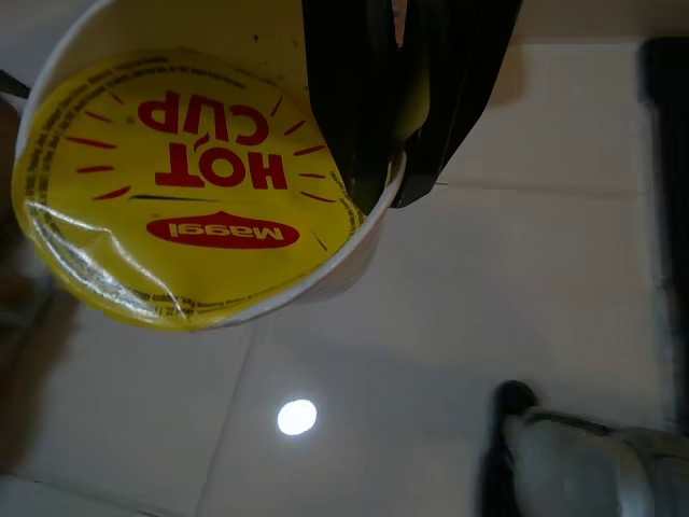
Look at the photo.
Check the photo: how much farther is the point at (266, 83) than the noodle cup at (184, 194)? About 24 mm.
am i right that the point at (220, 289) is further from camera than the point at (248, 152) Nope.
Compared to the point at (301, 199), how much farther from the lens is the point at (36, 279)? About 697 mm.
